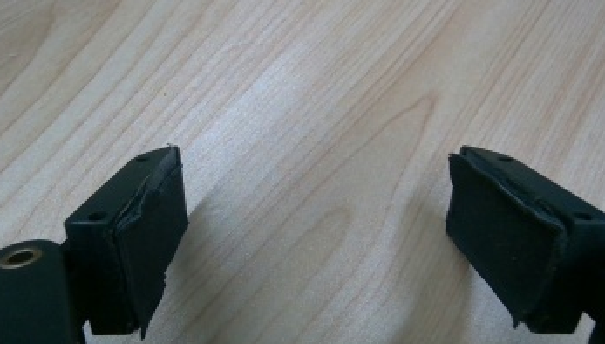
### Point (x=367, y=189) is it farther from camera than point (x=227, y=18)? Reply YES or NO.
NO

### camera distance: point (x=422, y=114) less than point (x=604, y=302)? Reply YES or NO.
NO

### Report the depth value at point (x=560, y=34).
It's roughly 13.6 cm from the lens.

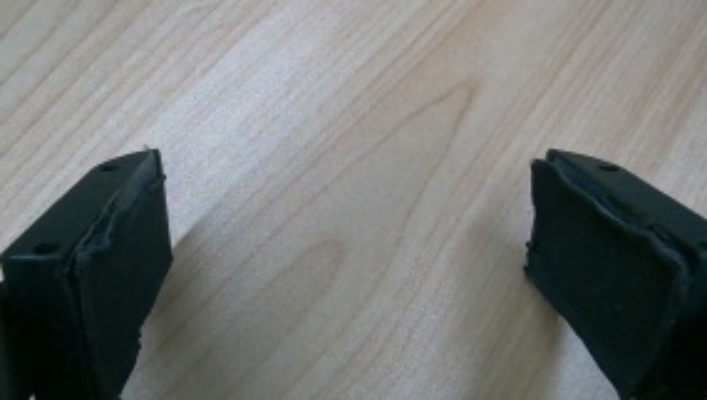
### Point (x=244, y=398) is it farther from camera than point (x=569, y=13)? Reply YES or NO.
NO

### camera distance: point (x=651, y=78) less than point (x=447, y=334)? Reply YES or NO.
NO

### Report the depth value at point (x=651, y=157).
It's roughly 11.8 cm from the lens.

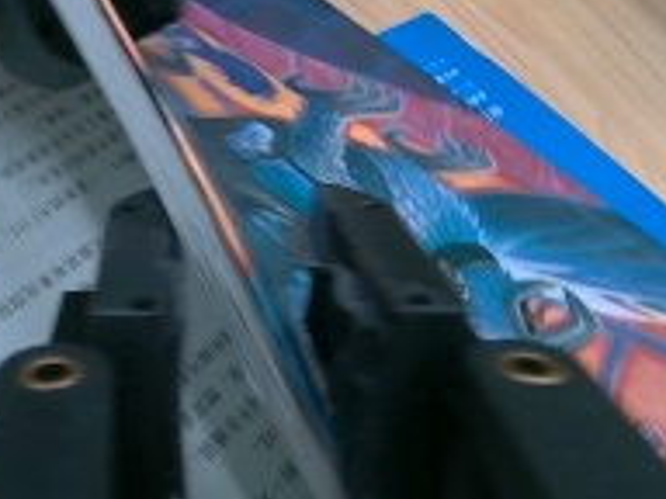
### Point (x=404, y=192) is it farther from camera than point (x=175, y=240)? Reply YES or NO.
YES

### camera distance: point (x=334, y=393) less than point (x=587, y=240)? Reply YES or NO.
YES

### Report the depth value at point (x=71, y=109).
It's roughly 19.4 cm from the lens.

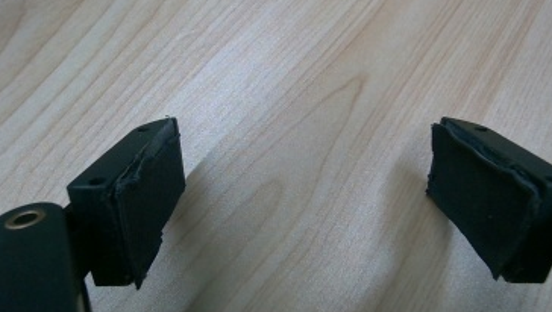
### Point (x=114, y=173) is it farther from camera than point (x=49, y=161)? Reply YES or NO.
NO

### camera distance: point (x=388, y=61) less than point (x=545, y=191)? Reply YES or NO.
NO

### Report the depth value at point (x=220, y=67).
It's roughly 11.9 cm from the lens.

